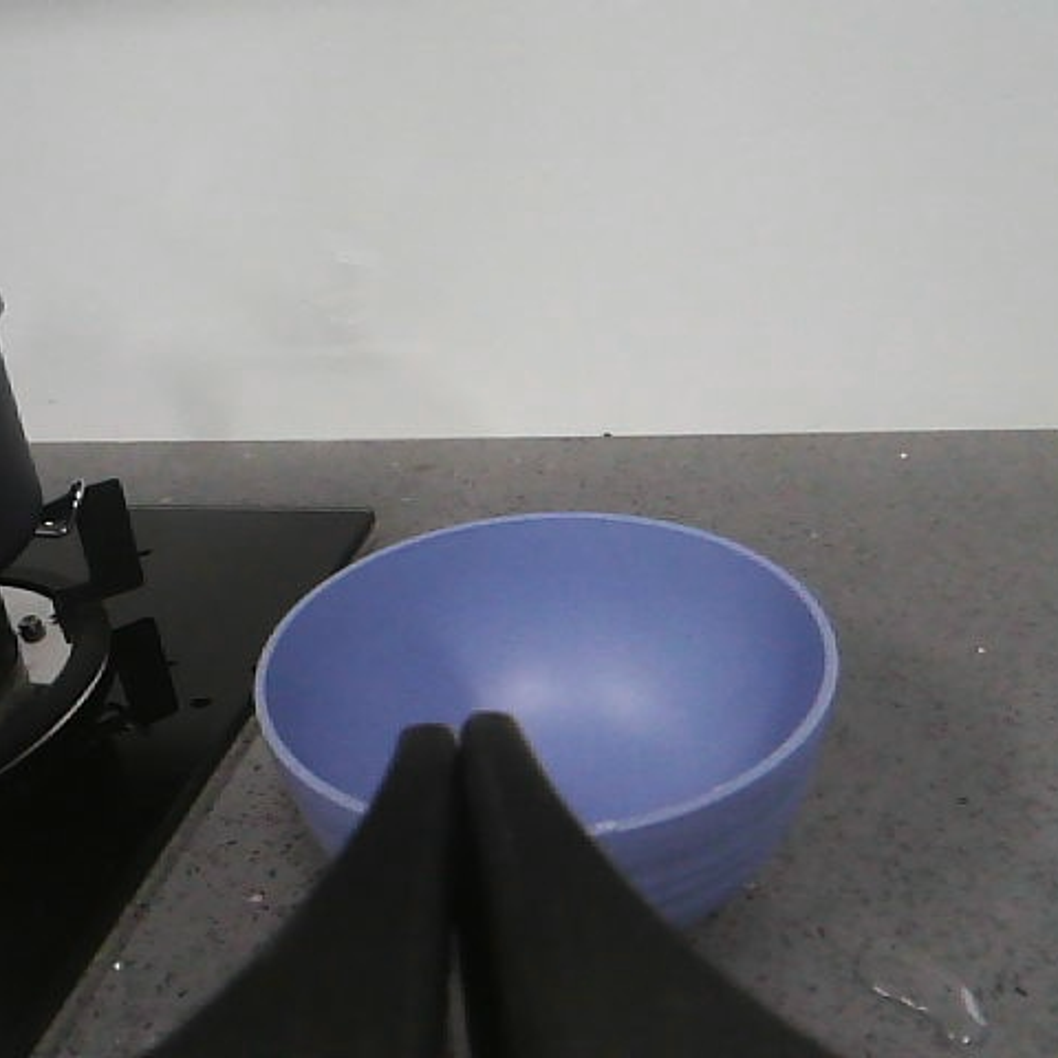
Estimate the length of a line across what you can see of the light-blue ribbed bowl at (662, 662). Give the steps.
Real span ≈ 14.5 cm
Edge pixels: (270, 640), (814, 751)
Span in pixels = √((814 - 270)² + (751 - 640)²) = 555 px
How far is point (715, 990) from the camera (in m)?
0.067
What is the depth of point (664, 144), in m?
0.522
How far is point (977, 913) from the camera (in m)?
0.280
